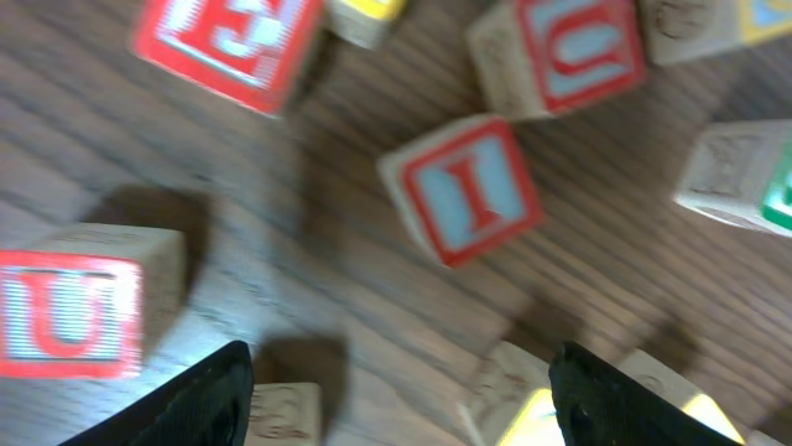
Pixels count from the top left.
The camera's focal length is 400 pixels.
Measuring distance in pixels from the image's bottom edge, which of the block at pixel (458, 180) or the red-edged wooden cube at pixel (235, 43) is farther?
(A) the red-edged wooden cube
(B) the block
A
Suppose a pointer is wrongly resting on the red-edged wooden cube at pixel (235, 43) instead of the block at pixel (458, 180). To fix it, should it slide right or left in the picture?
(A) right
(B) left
A
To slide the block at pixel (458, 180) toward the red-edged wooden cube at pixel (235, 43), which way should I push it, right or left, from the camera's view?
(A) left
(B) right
A
